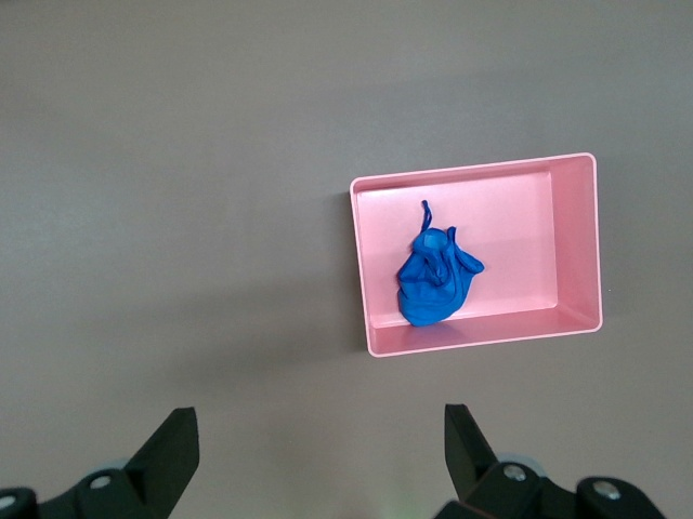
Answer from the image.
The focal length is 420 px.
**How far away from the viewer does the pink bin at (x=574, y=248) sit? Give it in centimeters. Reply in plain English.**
From the lens, the pink bin at (x=574, y=248) is about 59.6 cm away.

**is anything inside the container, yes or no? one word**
Yes

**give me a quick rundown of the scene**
A pink rectangular bin sits on a plain grey surface with a crumpled blue item inside, toward its left side. Two black gripper fingers poke in along the bottom edge. The rest of the surface is empty apart from soft shadows.

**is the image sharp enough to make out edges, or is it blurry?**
It's reasonably sharp, with clear edges on the objects.

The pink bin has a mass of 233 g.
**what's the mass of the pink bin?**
The pink bin has a mass of 233 g.

